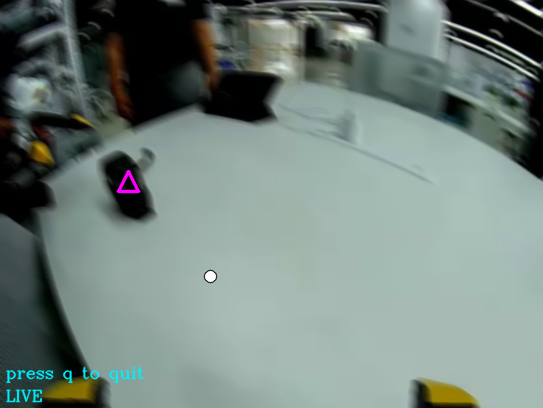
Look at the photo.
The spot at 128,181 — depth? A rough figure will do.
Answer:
roughly 14 inches
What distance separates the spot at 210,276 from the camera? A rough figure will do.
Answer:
roughly 11 inches
